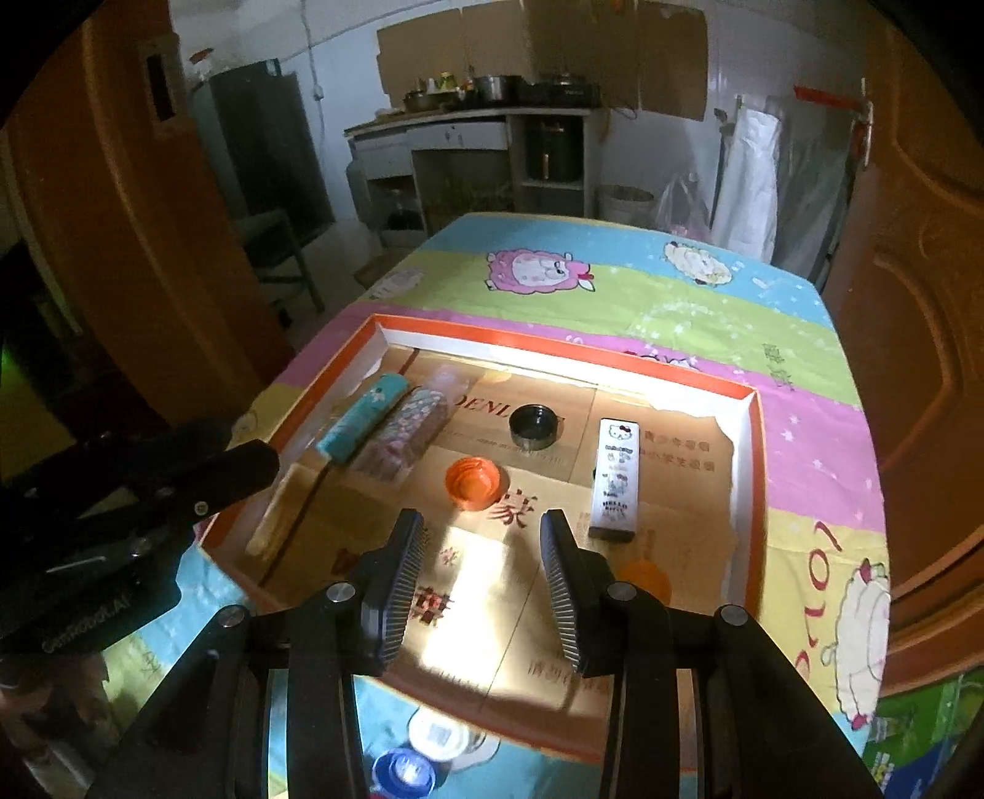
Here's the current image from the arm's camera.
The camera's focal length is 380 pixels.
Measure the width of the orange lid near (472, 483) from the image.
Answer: 3.4 cm
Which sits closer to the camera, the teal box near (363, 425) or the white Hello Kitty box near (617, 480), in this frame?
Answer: the white Hello Kitty box
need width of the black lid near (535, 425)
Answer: 3.1 cm
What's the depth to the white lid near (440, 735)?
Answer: 12.8 cm
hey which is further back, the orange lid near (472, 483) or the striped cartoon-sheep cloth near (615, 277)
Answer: the striped cartoon-sheep cloth
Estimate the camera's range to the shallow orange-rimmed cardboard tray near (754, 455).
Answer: 18.6 cm
